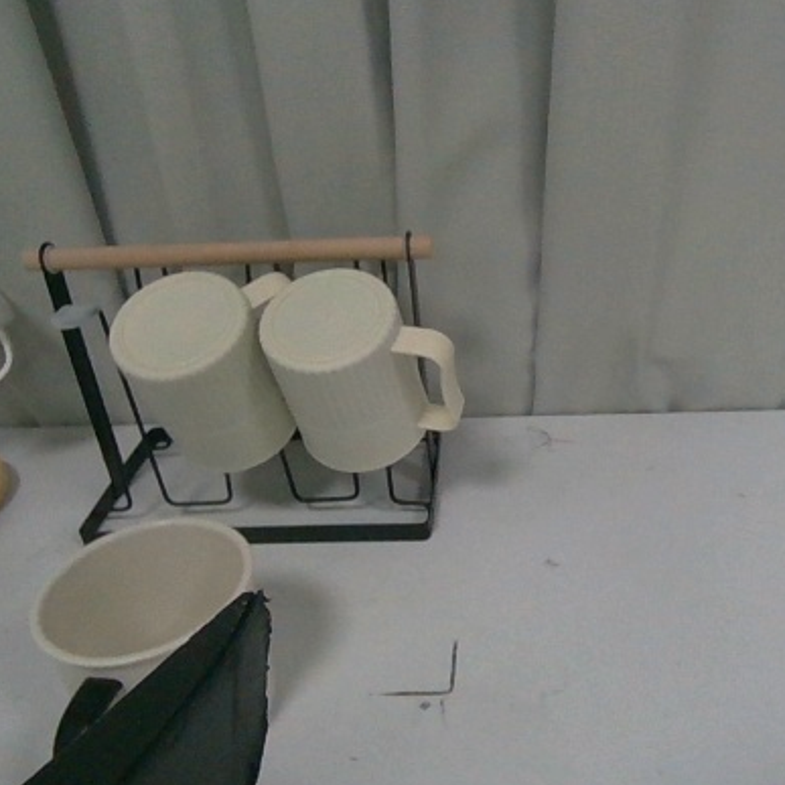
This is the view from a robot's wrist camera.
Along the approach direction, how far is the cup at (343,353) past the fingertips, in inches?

11.8 inches

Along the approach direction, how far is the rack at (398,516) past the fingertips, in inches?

13.8 inches

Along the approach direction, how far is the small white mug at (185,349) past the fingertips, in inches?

12.0 inches

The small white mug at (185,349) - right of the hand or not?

no

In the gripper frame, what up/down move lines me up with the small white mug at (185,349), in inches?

down by 4.4 inches

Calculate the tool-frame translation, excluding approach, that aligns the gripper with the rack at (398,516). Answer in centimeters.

left by 7.6 centimeters, down by 25.3 centimeters

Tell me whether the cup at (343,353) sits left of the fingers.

yes

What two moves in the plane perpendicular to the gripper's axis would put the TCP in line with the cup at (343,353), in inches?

left by 3.5 inches, down by 4.4 inches

